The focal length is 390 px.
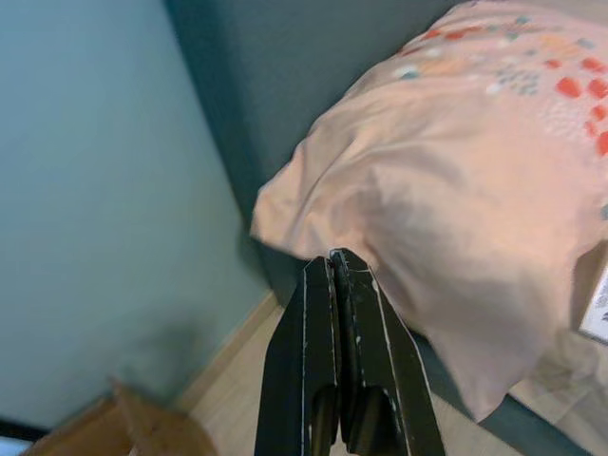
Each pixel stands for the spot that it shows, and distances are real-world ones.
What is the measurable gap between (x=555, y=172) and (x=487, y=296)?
159 millimetres

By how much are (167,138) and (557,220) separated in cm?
43.6

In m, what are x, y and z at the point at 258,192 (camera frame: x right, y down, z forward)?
(-0.065, -0.045, 0.503)

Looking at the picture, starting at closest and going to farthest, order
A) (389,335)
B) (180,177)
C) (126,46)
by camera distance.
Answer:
1. (389,335)
2. (126,46)
3. (180,177)

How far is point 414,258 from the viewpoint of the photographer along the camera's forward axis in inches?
17.22

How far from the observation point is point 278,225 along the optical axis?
495 millimetres

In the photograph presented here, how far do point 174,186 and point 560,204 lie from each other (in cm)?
44.9

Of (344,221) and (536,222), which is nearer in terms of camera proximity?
(536,222)

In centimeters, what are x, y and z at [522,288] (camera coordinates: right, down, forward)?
(20.5, 5.9, 37.5)

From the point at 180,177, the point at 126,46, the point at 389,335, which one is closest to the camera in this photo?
the point at 389,335

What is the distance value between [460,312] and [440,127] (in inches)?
8.09

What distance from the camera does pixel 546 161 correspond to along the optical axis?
42.2cm

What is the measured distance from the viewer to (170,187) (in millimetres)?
498

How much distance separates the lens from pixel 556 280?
38.4cm

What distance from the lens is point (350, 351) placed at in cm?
7.3

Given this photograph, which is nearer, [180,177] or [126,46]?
[126,46]

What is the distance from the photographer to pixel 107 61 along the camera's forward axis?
0.362 meters

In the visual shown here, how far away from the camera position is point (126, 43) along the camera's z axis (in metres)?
0.369

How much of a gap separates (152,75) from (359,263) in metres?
0.393

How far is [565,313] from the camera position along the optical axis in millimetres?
397

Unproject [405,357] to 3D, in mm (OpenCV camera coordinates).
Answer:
(18, 24, 73)

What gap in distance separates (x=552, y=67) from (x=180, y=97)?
46.6 centimetres

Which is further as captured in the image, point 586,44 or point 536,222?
point 586,44
